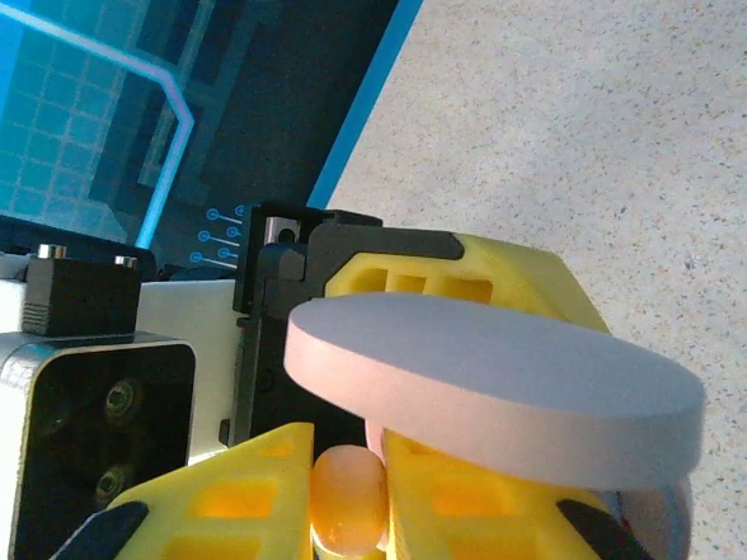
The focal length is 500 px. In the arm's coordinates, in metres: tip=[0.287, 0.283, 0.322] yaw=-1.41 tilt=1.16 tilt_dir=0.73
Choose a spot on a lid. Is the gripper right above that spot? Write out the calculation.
Lid: at (522, 395)
Going straight down, the gripper lands at: (349, 448)
Gap right in the picture ≈ 0.047 m
Gap up in the picture ≈ 0.002 m
Picture right, in the arm's axes = (cos(yaw), sin(yaw)) = (cos(-1.41), sin(-1.41)) = (0.160, -0.987)
Picture up, in the arm's axes = (-sin(yaw), cos(yaw)) = (0.987, 0.160)
Move = gap right × picture right + gap up × picture up = 0.047 × (0.160, -0.987) + 0.002 × (0.987, 0.160) = (0.009, -0.046) m
New position = tip + move = (0.287, 0.283) + (0.009, -0.046) = (0.296, 0.237) m
Length of the move = √(0.009² + (-0.046)²) = 0.047 m
Lined up (within 0.02 m)? 0.047 ≥ 0.02, so no
